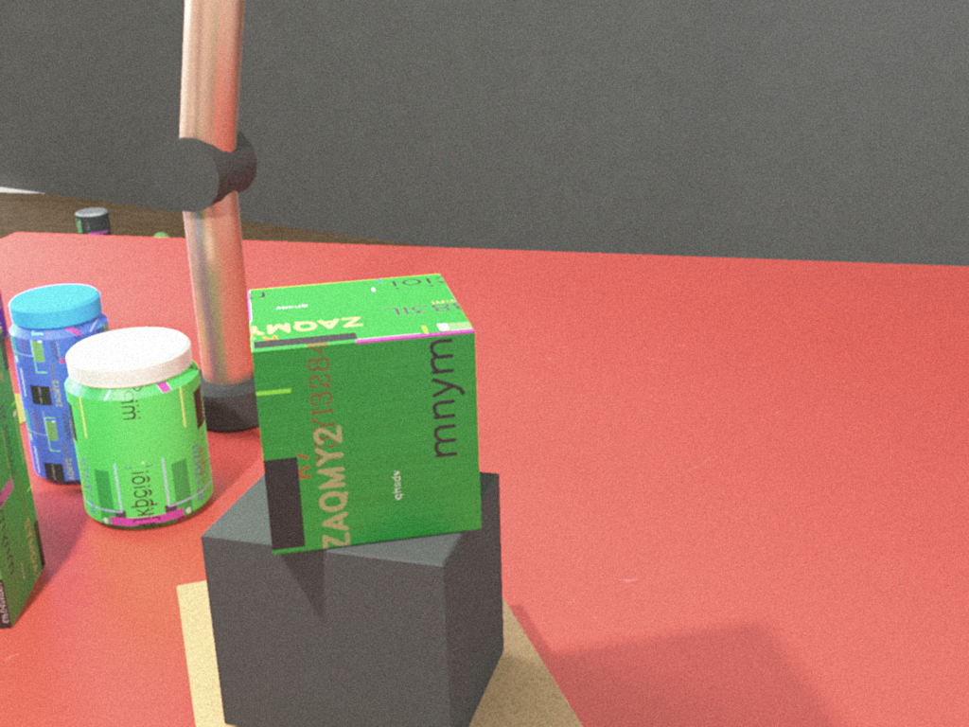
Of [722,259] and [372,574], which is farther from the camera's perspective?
[722,259]

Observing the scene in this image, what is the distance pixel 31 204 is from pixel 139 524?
5275 millimetres

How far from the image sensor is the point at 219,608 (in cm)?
46.2

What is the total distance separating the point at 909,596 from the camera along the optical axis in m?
0.665

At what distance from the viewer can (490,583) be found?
1.620ft

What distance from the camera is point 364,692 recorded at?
18.00 inches

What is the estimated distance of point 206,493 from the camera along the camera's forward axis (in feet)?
2.565

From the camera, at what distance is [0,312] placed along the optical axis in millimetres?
1090

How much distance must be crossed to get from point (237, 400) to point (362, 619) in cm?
46.8

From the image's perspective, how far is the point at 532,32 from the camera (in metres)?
4.192

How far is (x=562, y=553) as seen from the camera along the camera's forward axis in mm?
719

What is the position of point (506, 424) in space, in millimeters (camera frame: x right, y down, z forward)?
(17, 46, 899)

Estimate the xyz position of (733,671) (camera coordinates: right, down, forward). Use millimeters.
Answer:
(127, 156, 605)

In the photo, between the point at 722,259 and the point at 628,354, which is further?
the point at 722,259

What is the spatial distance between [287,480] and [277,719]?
112 millimetres

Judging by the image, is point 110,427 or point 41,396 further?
point 41,396

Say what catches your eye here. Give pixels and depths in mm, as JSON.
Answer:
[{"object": "jar", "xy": [138, 427], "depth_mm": 731}]

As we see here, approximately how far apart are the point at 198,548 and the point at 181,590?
0.159 m
